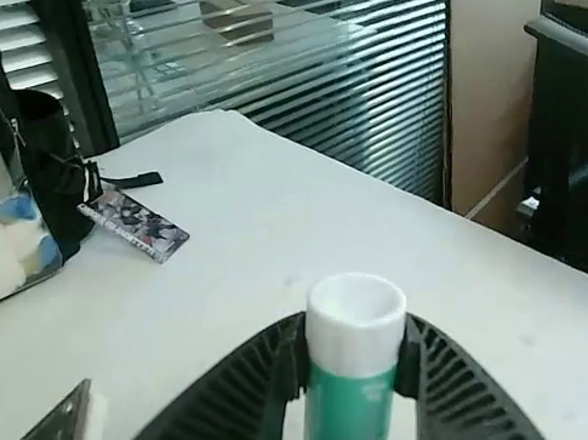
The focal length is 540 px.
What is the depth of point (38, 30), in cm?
64.9
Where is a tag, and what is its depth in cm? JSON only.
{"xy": [137, 224], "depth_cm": 55.6}
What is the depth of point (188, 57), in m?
0.828
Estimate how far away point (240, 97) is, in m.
0.930
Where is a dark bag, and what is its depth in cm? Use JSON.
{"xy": [17, 183], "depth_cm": 46.5}
